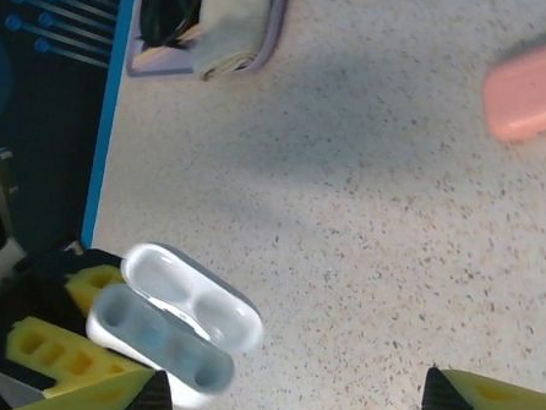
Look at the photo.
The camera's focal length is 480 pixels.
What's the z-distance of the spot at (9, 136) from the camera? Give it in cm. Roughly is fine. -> 69 centimetres
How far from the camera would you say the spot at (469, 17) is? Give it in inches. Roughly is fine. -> 11 inches
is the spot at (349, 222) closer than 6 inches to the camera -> no
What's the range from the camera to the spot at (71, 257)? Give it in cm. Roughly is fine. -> 23 centimetres
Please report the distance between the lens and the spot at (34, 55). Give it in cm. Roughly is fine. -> 69 centimetres
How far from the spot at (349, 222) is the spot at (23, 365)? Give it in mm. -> 224 millimetres
